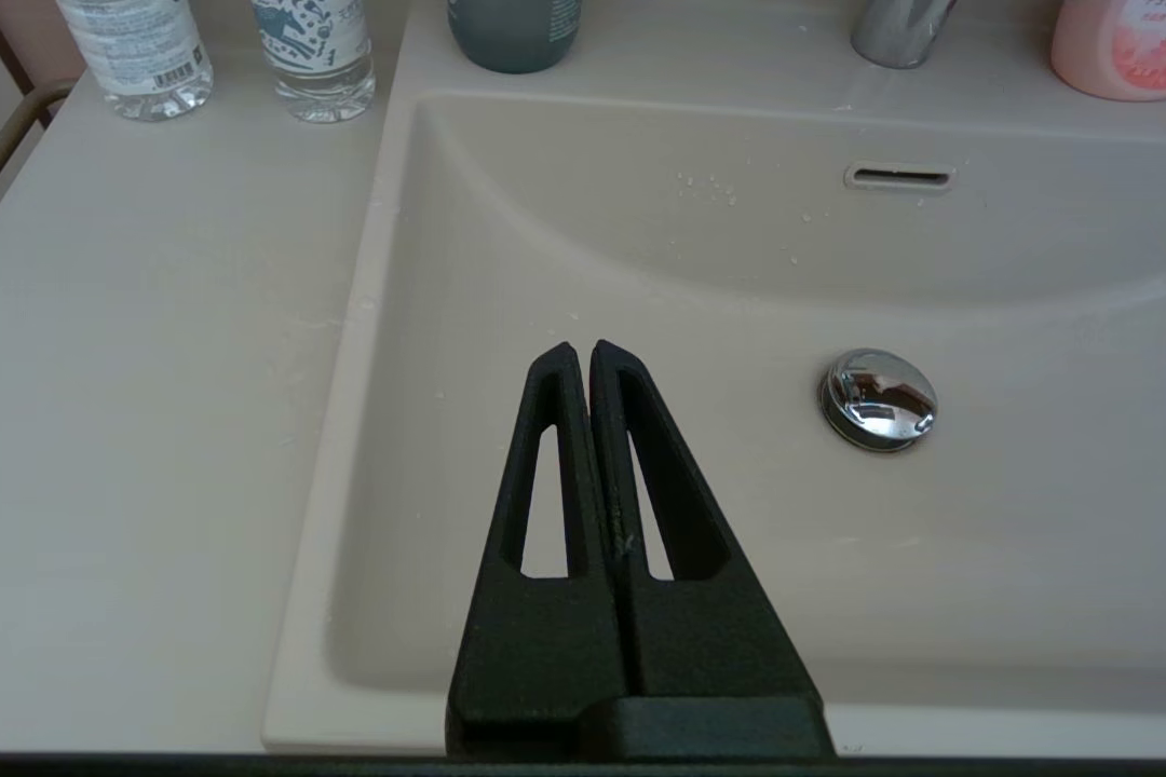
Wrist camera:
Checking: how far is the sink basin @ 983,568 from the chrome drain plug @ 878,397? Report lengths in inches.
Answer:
4.4 inches
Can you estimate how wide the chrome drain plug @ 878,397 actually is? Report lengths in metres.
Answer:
0.067 metres
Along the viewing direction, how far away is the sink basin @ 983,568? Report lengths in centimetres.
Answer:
38.6 centimetres
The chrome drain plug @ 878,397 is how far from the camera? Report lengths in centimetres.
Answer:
43.2 centimetres
